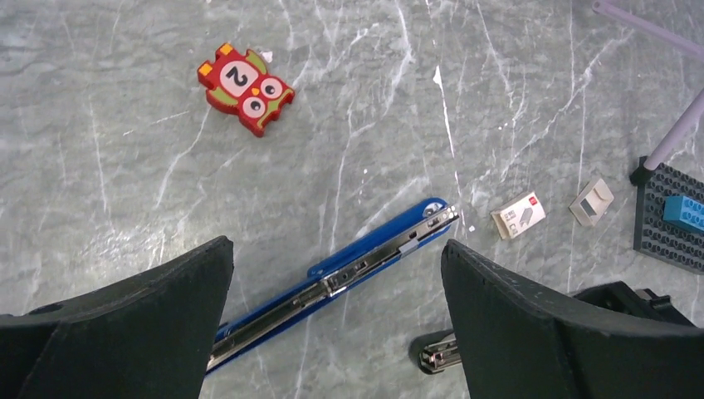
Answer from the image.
Euclidean the staple box located at 516,216–the owl toy located at 247,93: 29cm
width of the staple box located at 516,216 in scene: 3cm
the blue stapler located at 423,222 distance from lens: 32cm
far object the owl toy located at 247,93 vs the staple box located at 516,216: the staple box
